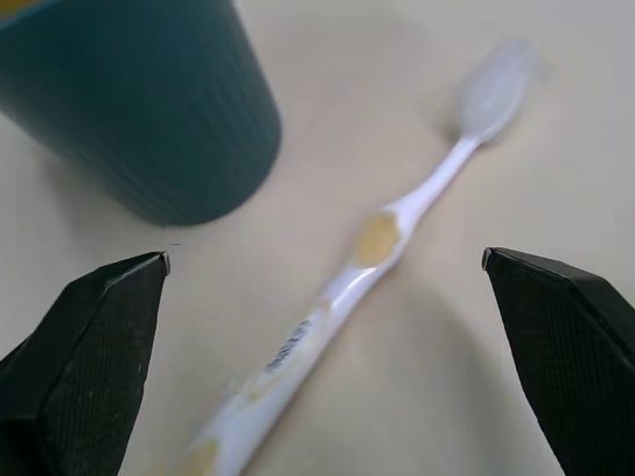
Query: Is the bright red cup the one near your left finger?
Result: There is a cup near my left finger, but it's dark teal rather than bright red.
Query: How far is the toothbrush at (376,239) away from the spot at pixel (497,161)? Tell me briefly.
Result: Looks like 5.0 centimetres.
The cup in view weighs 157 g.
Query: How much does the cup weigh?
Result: 157 g
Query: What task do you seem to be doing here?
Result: I seem to be reaching down to grasp the toothbrush between my open fingers.
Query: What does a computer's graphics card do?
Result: It processes and renders the images that are shown on the screen.
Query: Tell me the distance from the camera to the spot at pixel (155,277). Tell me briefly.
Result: 9.3 centimetres.
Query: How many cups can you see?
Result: I can see one cup.
